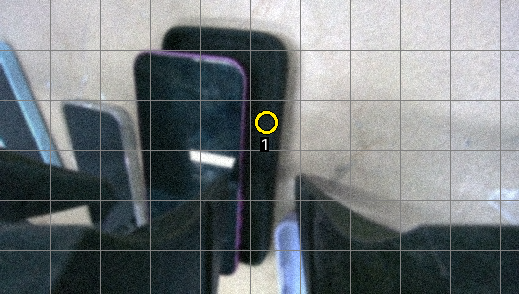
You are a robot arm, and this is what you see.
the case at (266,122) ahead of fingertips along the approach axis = 0.019 m.
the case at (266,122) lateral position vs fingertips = Right by 0.003 m.
